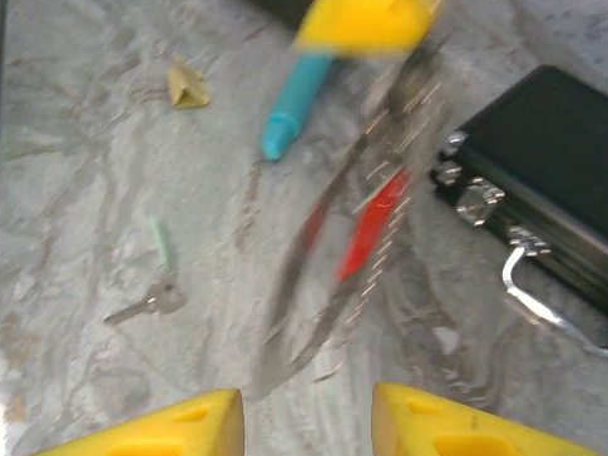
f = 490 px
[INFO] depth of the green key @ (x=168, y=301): 34 cm
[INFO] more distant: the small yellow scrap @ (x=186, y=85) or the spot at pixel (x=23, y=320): The small yellow scrap @ (x=186, y=85)
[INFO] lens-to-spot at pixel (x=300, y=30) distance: 15 cm
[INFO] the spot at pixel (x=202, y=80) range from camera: 50 cm
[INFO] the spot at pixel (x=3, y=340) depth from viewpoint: 30 cm
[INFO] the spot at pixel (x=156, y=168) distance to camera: 41 cm
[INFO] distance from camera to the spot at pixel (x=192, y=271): 35 cm
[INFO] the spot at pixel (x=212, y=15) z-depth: 58 cm
